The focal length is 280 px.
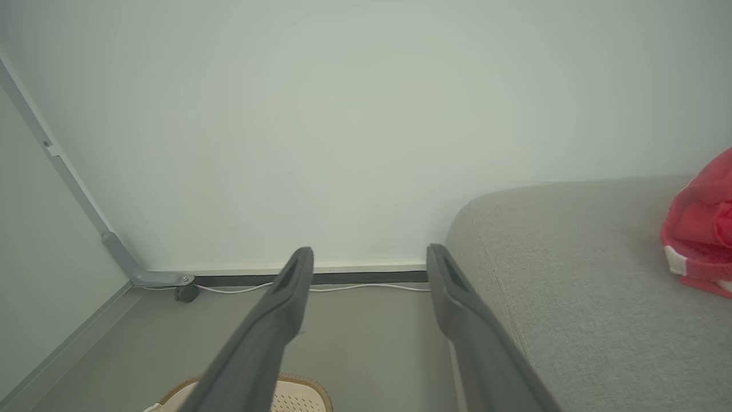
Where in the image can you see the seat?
[571,275]

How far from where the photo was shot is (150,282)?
870 mm

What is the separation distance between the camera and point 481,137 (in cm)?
59.5

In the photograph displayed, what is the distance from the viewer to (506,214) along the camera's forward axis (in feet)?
1.366

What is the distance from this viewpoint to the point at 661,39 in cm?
45.7

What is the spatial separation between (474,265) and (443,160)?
1.071 feet

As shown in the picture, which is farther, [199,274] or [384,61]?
[199,274]

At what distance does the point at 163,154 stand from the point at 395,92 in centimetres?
58.5

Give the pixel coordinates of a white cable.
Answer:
(366, 285)

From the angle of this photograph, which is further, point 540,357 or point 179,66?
point 179,66

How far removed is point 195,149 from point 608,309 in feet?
2.656

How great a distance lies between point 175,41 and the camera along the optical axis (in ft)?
1.818

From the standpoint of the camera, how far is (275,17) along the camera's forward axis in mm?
515

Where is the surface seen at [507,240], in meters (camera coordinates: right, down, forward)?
(0.186, 0.016, 0.369)

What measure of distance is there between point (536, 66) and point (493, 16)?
0.392ft

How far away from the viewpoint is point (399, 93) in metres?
0.565

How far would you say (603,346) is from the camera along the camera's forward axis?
0.215 meters

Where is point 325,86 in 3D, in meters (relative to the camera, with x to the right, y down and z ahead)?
(-0.082, -0.288, 0.572)

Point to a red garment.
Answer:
(700, 229)

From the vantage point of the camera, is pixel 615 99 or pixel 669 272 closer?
pixel 669 272
